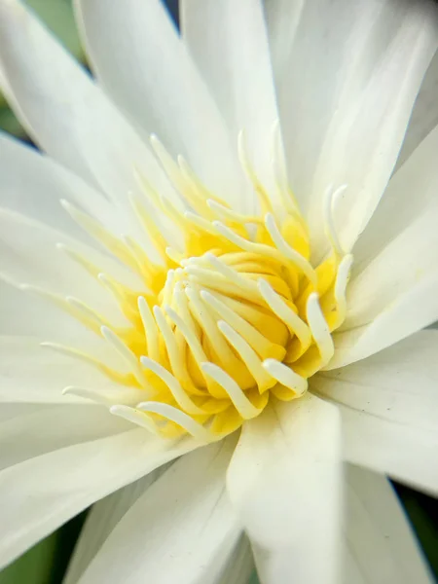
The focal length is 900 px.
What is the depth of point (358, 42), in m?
0.122
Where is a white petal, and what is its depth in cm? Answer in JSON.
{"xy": [379, 534], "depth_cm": 10.3}
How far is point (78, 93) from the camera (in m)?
0.136
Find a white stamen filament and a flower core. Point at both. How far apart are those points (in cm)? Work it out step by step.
White stamen filament: pixel (178, 419), depth ~ 10.9 cm
Flower core: pixel (218, 308), depth ~ 11.2 cm
Difference across the image ~ 1.4 cm
Depth difference = 11.2 - 10.9 = 0.3 cm
Straight-line distance = sqrt(difference across the image**2 + depth difference**2) = sqrt(1.4**2 + 0.3**2) = 1.4 cm
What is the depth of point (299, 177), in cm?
13.1
